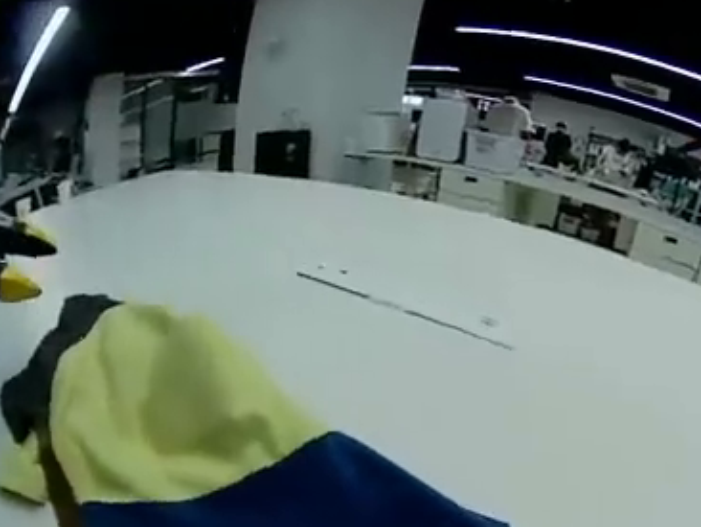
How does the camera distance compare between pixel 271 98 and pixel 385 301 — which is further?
pixel 271 98

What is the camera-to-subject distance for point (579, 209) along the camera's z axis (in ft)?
13.30

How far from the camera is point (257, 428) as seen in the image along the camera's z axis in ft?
0.73

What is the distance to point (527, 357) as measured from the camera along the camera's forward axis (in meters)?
0.34

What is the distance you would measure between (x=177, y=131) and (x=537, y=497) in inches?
274.31

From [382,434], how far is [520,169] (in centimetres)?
254.4

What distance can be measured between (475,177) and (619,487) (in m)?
2.14

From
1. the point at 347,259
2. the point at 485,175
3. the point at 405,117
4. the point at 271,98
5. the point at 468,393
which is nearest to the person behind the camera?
the point at 468,393

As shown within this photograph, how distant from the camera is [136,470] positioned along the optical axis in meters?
0.21

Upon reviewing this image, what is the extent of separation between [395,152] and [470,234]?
189.1 cm

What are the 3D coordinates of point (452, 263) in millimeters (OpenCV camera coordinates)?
(149, -1, 579)

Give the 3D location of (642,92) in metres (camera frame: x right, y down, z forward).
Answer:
(3.807, -2.818, 4.392)

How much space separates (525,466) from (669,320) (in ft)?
1.41

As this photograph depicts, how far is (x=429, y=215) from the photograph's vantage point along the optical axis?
0.89 metres

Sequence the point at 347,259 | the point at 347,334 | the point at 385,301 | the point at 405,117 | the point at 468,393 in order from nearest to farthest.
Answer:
the point at 468,393 < the point at 347,334 < the point at 385,301 < the point at 347,259 < the point at 405,117

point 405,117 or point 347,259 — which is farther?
point 405,117

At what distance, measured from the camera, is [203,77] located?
17.908 ft

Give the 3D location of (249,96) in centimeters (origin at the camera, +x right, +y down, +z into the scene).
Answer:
(-86.6, -134.4, 298.5)

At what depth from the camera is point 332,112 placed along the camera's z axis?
2.78 meters

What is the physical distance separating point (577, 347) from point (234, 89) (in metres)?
3.41

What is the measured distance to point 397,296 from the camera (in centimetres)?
45.8

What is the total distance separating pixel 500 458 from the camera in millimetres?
220
